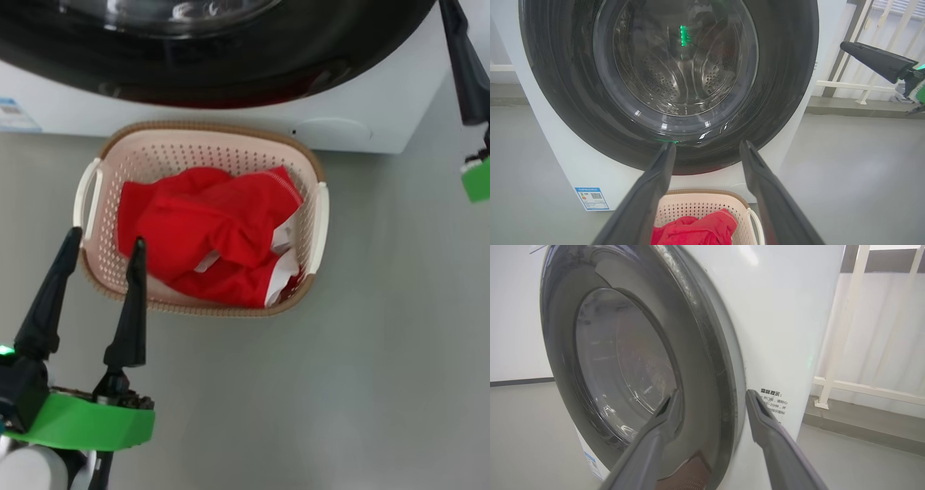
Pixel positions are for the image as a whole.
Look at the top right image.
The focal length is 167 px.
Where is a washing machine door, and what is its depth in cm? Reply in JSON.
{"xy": [778, 85], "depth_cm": 30.5}
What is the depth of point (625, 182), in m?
0.439
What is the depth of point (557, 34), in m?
0.233
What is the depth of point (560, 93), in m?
0.273
